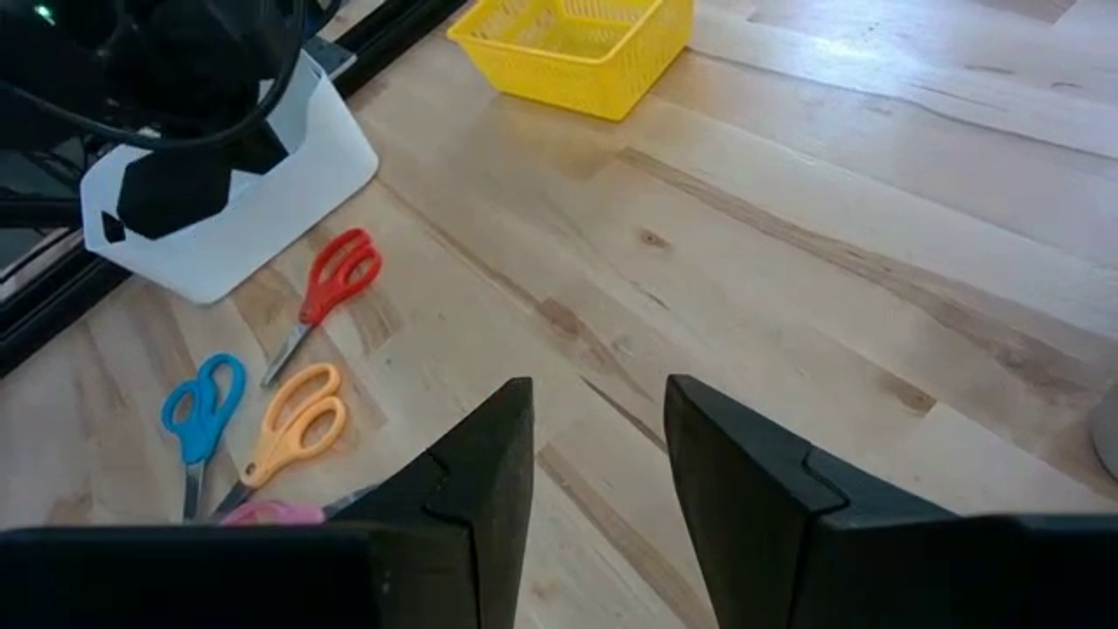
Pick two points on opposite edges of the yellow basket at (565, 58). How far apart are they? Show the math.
Actual span ~ 14.6 cm
Edge pixels: (472, 60), (671, 60)
Apparent span = 671 - 472 = 199 px
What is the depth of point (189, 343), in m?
0.412
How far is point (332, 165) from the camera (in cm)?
41.2
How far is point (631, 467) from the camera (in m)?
0.251
